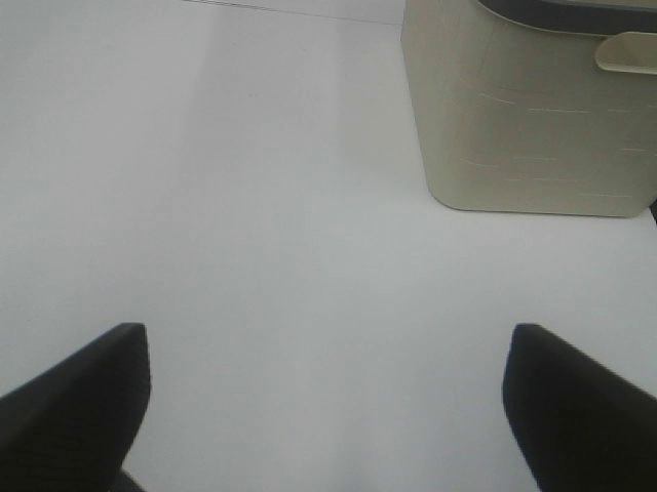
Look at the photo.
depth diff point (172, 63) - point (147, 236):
16 centimeters
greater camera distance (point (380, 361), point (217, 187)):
point (217, 187)
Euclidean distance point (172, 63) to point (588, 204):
46 centimeters
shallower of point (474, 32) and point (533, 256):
point (474, 32)
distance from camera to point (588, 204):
46 centimeters
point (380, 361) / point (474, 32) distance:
24 centimeters
